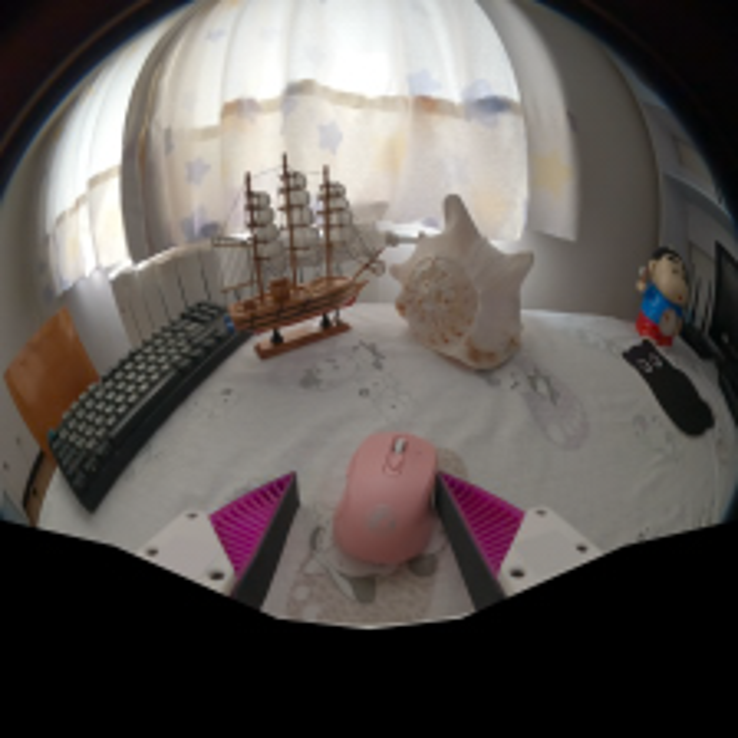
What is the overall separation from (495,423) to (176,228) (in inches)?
29.34

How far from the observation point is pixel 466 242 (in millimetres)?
306

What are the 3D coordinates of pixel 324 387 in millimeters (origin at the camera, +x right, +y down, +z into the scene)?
(-48, 20, 304)

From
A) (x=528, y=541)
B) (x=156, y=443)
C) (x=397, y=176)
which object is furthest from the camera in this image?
(x=397, y=176)

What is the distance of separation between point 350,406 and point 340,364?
0.244 feet

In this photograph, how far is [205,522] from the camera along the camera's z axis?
87 mm

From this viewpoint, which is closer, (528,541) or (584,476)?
(528,541)

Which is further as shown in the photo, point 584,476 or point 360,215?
point 360,215

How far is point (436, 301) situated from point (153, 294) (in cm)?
77.1

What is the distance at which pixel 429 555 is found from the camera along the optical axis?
159 mm

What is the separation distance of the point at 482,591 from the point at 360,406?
221mm

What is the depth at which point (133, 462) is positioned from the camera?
0.200m

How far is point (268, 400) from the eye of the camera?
286 millimetres

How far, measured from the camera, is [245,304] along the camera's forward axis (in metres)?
0.304

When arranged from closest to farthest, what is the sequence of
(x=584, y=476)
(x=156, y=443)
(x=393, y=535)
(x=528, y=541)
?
1. (x=528, y=541)
2. (x=393, y=535)
3. (x=584, y=476)
4. (x=156, y=443)

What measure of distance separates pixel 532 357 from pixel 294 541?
35.1cm

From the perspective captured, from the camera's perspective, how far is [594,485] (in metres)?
0.180

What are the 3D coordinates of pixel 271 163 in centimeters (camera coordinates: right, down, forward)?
(-21.6, -45.3, 48.9)

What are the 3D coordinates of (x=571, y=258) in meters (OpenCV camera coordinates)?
(0.563, -0.304, 0.609)

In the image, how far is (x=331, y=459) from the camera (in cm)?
22.8

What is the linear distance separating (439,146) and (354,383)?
19.30 inches

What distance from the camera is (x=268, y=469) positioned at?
21.6 centimetres

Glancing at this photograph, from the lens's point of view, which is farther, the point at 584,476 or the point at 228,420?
the point at 228,420
